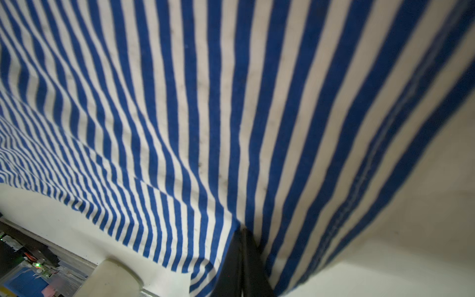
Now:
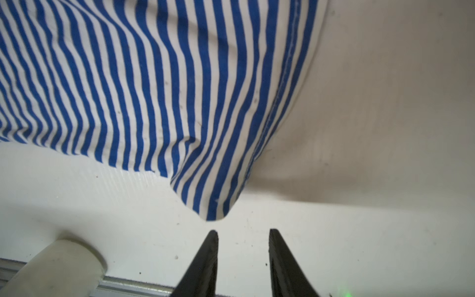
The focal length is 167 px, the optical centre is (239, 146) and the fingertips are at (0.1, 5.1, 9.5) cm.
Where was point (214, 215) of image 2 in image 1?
out of view
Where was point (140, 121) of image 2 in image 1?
[170, 237]
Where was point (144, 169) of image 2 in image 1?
[171, 269]
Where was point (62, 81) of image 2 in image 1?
[110, 193]
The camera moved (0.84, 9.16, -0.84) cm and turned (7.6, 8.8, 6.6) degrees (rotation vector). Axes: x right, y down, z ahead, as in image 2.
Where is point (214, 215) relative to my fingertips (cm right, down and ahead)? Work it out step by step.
In image 1: out of view, so can't triangulate
Depth ~ 8.8 cm
Right of the camera ~ -1.3 cm
Down from the camera ~ 3.4 cm
From the fingertips = (right, down, depth) - fingertips = (-1.3, 3.4, 8.8) - (0.1, 5.1, 9.5) = (-1.4, -1.7, -0.7) cm
Between the fingers? maybe
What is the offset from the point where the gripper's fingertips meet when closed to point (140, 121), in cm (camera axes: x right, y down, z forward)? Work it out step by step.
In image 1: (170, 237)
Lens distortion: small
Without the rotation = (170, 237) rotated by (-7.6, -8.8, -6.6) degrees = (144, 288)
Disparity in y = 288 - 121 = 167 px
Pixels from centre = 288 - 146 = 142 px
Depth = (focal length * move down - pixels from centre * move ahead) / disparity = (167 * 9.16 - 142 * (-0.84)) / 167 = (1529.72 - (-119.28)) / 167 = 1649 / 167 = 9.9 cm
Right of the camera = (x - centre x) * depth / focal length = (140 - 239) * 9.9 / 167 = -5.9 cm
Down from the camera = (y - centre y) * depth / focal length = (121 - 146) * 9.9 / 167 = -1.5 cm
From the fingertips = (right, down, depth) - fingertips = (-5.9, -1.5, 9.9) - (0.1, 5.1, 9.5) = (-6.0, -6.6, 0.4) cm
Between the fingers? no
